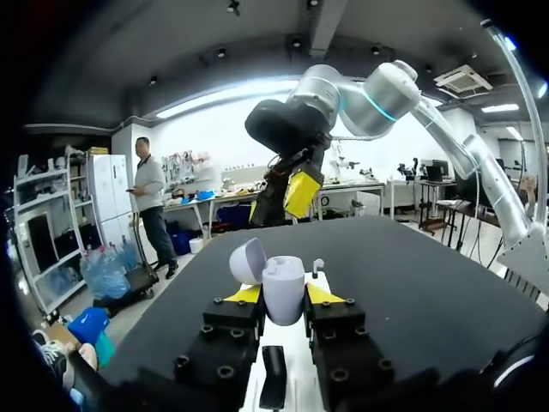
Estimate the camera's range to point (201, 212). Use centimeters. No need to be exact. That's 291 centimeters.
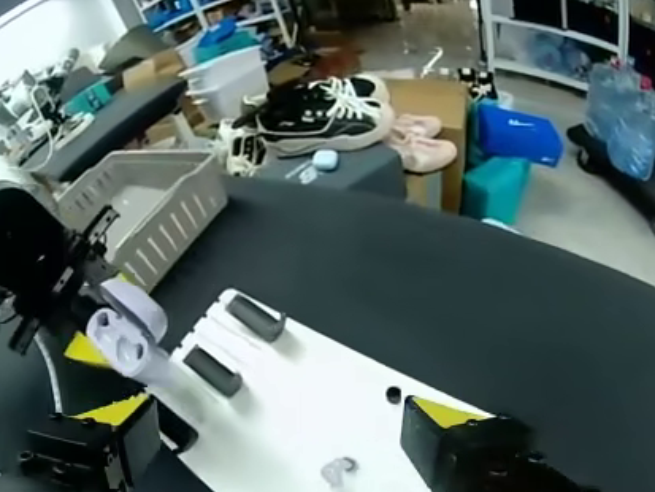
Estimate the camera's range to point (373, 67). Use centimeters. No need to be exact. That's 281 centimeters.
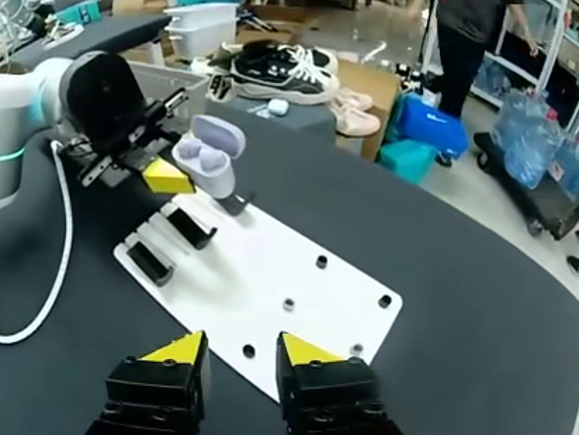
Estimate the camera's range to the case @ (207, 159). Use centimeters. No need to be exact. That's 19 centimeters.
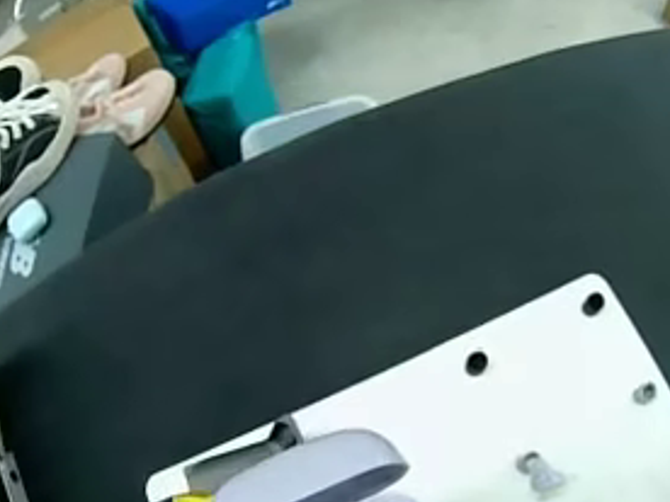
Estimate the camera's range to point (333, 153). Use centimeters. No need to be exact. That's 37 centimeters.
